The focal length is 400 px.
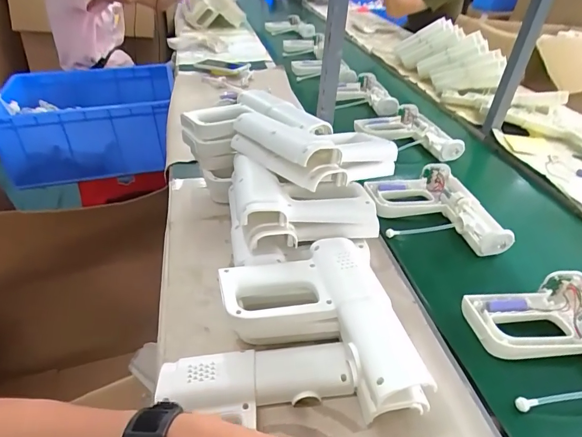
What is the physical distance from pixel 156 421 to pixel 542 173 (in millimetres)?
864

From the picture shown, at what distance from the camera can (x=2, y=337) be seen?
44.41 inches

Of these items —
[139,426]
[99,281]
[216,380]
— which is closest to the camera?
[139,426]

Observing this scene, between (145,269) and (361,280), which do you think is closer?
(361,280)

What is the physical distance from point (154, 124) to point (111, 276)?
481 mm

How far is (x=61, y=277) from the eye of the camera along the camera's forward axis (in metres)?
1.137

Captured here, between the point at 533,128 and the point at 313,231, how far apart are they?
0.737 m

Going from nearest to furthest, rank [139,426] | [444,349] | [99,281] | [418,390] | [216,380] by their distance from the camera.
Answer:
1. [139,426]
2. [418,390]
3. [216,380]
4. [444,349]
5. [99,281]

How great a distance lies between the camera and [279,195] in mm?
519

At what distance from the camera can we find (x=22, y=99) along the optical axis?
1.347 metres

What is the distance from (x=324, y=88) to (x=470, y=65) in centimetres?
61.4

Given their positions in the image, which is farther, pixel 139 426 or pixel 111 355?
pixel 111 355

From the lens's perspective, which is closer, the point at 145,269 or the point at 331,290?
the point at 331,290

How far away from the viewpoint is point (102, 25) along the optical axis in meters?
1.451

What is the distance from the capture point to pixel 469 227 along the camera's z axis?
0.648 metres

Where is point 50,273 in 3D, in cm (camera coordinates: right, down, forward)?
(-67.2, 15.5, 111.9)

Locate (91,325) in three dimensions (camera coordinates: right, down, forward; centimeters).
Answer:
(-61.7, 33.0, 123.3)

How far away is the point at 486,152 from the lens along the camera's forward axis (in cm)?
102.0

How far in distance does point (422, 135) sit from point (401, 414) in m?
0.680

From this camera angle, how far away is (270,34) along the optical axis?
6.161ft

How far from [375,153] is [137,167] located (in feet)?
3.122

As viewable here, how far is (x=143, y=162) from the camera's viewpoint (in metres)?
1.308

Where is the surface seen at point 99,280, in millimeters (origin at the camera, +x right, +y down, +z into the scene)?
(-569, 183, 1184)
